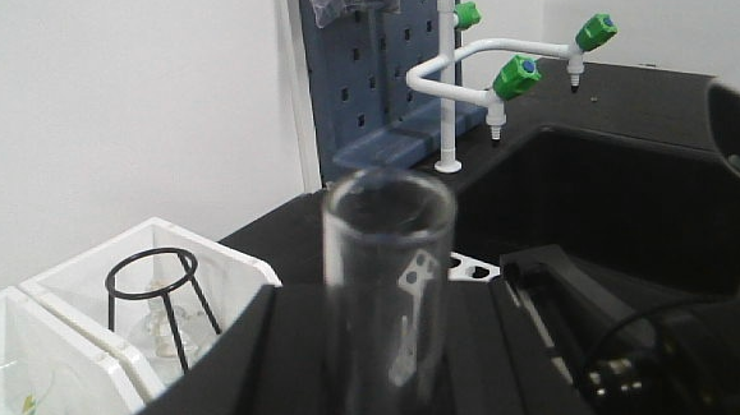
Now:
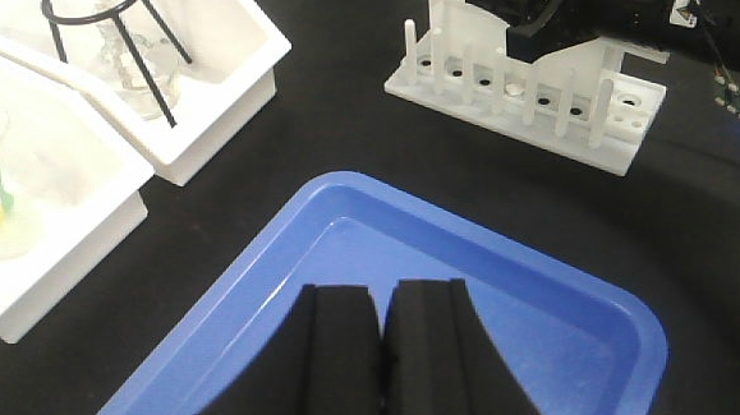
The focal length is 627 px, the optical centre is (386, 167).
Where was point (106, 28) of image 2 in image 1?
[154, 302]
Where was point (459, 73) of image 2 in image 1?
hidden
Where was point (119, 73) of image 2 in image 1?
[155, 341]
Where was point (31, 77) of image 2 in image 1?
[82, 342]
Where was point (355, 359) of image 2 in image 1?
on the gripper
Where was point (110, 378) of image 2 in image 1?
out of view
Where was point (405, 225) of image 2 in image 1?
out of view
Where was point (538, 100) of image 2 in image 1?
hidden
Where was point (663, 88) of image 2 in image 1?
hidden
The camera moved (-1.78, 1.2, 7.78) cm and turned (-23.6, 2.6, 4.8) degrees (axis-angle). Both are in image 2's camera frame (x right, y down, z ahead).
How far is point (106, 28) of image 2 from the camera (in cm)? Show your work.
Same point in image 1: (154, 302)
Lens distortion: small
Without the rotation = (154, 302) rotated by (23.6, -2.6, -4.8) degrees = (124, 61)
Disparity in y = 61 - 28 = 33 px
Pixels from centre = 61 - 167 = -106 px
Depth = (focal length · move down - pixels from centre · move ahead) / disparity = (627 · 1.2 - (-106) · 7.78) / 33 = (752.4 - (-824.68)) / 33 = 1577.08 / 33 = 47.8 cm
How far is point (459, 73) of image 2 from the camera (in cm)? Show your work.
Same point in image 1: hidden, so can't triangulate
Depth ≈ 56.2 cm
